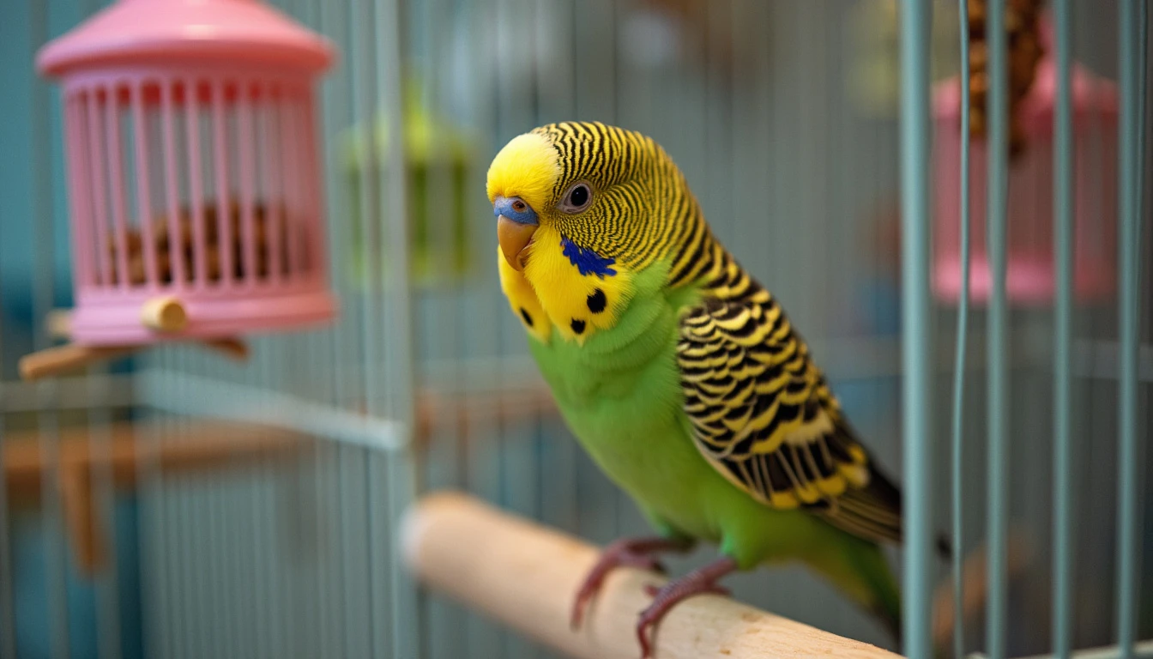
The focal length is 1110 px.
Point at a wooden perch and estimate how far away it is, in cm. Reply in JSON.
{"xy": [96, 354], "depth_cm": 22.7}
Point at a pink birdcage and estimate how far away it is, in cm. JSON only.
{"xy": [1032, 191], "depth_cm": 32.1}
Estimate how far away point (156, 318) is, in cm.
20.5
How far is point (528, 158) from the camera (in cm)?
16.1
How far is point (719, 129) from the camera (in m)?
0.40
